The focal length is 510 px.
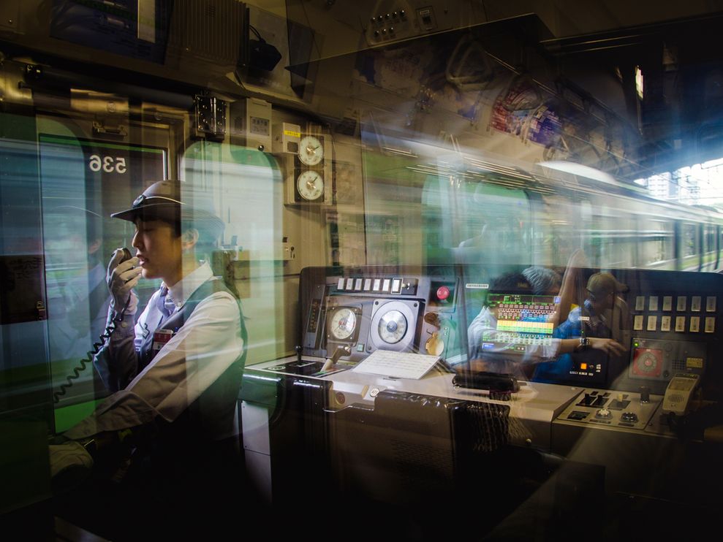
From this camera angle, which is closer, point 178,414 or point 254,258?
point 178,414

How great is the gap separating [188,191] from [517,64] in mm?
2257

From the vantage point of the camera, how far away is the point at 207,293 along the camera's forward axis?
282 cm

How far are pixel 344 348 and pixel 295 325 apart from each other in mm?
491

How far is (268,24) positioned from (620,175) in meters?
3.48

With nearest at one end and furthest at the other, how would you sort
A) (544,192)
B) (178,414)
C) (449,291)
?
(178,414)
(449,291)
(544,192)

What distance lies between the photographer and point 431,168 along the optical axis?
408 cm

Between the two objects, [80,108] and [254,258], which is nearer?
[80,108]

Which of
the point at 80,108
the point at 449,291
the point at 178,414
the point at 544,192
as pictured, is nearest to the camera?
the point at 80,108

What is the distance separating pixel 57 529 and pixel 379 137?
3.20m

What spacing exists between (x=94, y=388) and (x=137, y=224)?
82 cm

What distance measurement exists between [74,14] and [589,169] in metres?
4.15

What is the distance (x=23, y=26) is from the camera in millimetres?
1973

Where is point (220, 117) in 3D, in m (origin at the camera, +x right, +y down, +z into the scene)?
(-0.86, -0.94, 3.10)

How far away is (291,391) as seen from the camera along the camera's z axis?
3060 mm

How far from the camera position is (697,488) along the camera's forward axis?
2163 millimetres

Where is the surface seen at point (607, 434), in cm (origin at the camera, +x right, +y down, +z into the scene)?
(107, 71, 221)

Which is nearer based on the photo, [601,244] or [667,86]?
[667,86]

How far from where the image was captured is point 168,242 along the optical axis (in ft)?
9.32

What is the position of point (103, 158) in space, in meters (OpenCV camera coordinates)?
(-1.20, -0.52, 2.35)

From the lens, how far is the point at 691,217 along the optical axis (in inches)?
164

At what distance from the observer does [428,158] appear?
4008 mm

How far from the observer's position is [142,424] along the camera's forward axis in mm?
2544
